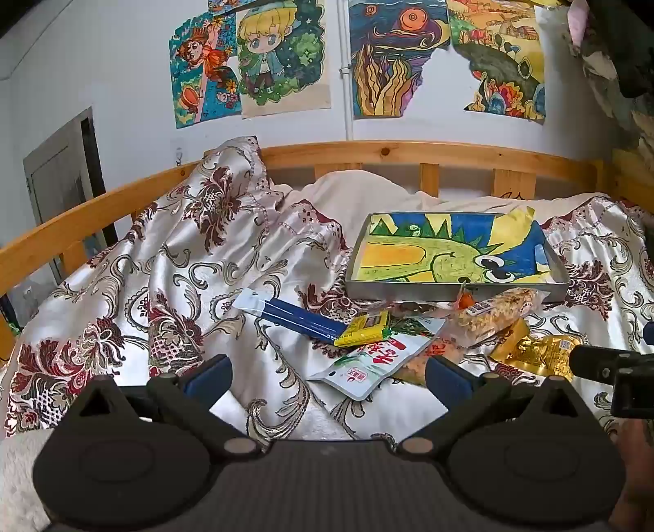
Estimate the true distance between pixel (251, 84) and pixel (279, 179). Answer in cm.
roughly 29.9 centimetres

I'm checking: pixel (334, 26) further than 30 centimetres from the camera? Answer yes or no.
Yes.

Pixel (349, 54) and pixel (581, 210): distance (cm)?
Just about 67.2 centimetres.

So how far away from us is pixel (203, 240) in this picture (cm)?
About 45.8 centimetres.

How much greater is the camera distance to pixel (251, 84) than to pixel (409, 50) (cm)?
11.8 centimetres, approximately.

Need depth of pixel (349, 54) from the camera. Answer in cm.
The camera is 61.0 centimetres from pixel (349, 54).

